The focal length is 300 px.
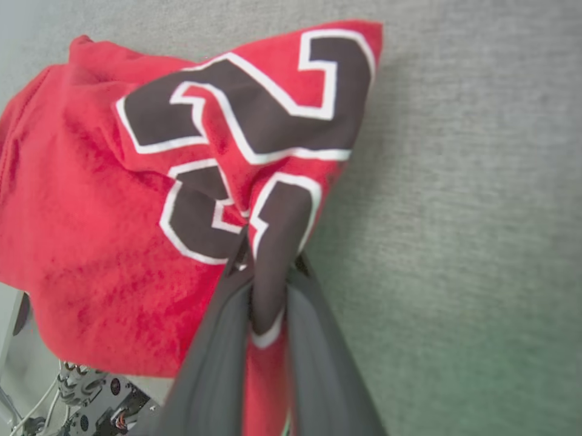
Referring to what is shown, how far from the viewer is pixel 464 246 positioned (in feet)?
0.310

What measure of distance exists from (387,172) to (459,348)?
0.197 feet

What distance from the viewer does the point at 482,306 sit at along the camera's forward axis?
3.63 inches

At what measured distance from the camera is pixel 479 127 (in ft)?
0.310

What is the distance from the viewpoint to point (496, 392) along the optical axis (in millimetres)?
90

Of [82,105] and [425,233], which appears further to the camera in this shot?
[82,105]

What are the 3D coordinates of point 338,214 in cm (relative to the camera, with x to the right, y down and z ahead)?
(1.7, -0.2, 11.1)

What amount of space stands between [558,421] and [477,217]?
6.0 centimetres

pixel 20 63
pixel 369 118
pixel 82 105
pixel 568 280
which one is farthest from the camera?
pixel 20 63

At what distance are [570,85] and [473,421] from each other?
103mm

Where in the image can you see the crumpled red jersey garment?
(77, 243)

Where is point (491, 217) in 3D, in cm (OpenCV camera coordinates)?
(6.0, 0.0, 9.2)

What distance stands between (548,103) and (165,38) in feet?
0.596

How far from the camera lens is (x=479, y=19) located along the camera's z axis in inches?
3.82

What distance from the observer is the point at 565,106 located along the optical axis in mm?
86

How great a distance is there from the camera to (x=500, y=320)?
0.090 meters

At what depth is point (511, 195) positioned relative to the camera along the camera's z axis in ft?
0.295

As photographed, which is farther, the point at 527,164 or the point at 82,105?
the point at 82,105
